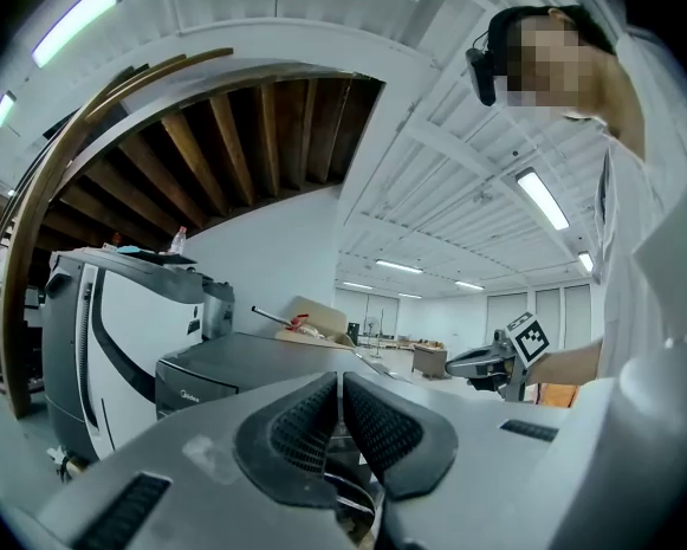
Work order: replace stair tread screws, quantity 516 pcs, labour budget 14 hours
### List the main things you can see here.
Gripper jaws, wooden stairs, grey and white machine, dark appliance, cardboard, clear bottle, ceiling lights, windows, person

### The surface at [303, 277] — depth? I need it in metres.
1.79 m.

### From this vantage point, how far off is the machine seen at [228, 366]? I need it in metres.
0.35 m.

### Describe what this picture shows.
A wide-angle view past dark gripper jaws shows a bright workshop with a wooden staircase, a grey and white machine, a dark Midea appliance and a person wearing a headset whose face is pixelated.

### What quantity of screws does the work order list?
516 pcs

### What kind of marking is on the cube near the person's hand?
It has a black and white square marker pattern, like a coded tag.

